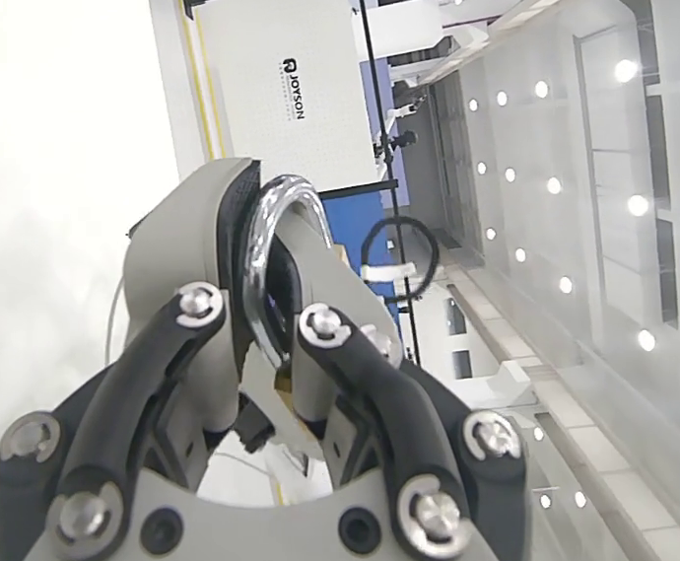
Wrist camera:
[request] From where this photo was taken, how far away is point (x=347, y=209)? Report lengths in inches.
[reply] 117.5
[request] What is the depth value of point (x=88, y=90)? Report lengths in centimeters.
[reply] 37.0
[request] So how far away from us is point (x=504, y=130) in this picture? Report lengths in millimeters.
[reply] 6173
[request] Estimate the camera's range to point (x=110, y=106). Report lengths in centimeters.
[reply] 40.9
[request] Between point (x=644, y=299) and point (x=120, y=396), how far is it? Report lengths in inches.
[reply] 220.5
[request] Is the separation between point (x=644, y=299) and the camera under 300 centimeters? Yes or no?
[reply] no
